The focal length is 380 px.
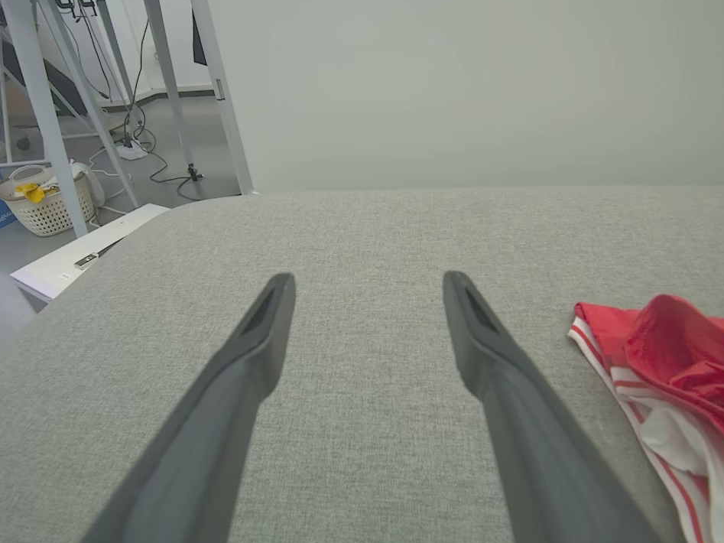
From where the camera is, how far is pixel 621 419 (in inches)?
7.39

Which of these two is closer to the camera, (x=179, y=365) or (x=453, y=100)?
(x=179, y=365)

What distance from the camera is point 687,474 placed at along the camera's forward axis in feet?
0.54

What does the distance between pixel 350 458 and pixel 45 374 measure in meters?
0.22

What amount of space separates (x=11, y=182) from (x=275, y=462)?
145.3 cm

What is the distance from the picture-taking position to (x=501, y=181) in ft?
1.90

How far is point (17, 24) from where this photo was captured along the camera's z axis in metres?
0.68

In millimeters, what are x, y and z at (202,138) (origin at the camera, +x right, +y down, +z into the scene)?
(-786, -660, 1794)

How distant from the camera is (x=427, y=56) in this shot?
484 millimetres

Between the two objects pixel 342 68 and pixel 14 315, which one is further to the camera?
pixel 14 315

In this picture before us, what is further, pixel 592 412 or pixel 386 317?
pixel 386 317

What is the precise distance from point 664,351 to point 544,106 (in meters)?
0.44

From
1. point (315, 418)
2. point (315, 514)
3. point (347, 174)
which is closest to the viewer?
point (315, 514)

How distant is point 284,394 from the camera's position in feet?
0.71

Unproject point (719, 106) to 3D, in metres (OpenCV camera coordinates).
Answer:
(0.505, -0.233, 0.505)

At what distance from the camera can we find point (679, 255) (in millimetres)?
284

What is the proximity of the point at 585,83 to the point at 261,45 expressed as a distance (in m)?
0.45

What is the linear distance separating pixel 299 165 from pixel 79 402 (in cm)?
48.1

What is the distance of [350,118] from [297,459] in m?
0.49

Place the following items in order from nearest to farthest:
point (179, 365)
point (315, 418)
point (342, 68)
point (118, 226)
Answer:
point (315, 418)
point (179, 365)
point (342, 68)
point (118, 226)

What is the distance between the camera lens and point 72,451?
198 mm

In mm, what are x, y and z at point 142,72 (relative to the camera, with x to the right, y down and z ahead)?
(-1502, -1365, 2430)

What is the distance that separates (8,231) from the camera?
127.5 cm
